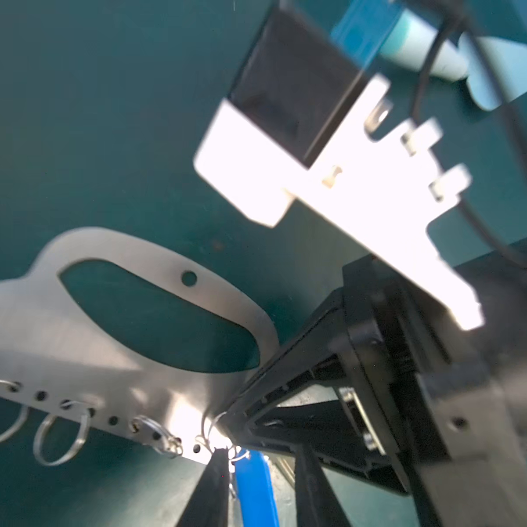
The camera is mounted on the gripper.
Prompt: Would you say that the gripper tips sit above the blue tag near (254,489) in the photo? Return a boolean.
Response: true

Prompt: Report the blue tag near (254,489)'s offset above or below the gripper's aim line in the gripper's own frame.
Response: down by 1.8 inches

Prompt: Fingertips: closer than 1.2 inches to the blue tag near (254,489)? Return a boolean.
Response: false

